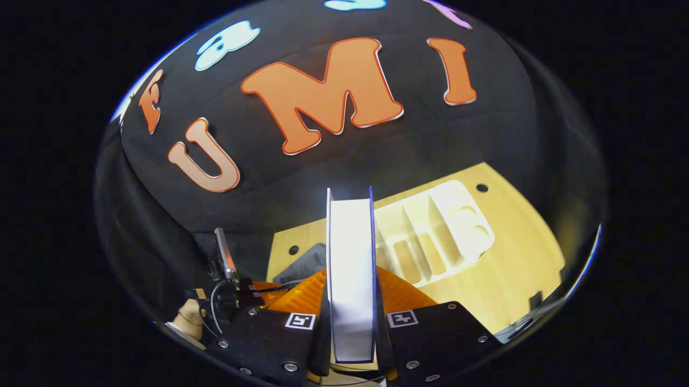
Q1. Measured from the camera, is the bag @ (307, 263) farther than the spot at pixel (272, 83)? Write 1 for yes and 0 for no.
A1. 1

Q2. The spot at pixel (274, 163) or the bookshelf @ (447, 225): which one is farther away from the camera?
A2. spot at pixel (274, 163)

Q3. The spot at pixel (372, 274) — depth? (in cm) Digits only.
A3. 11

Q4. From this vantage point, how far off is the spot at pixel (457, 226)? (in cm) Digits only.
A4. 36

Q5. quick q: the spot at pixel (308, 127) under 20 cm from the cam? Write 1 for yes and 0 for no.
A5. 0

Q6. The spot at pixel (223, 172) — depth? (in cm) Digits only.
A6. 46

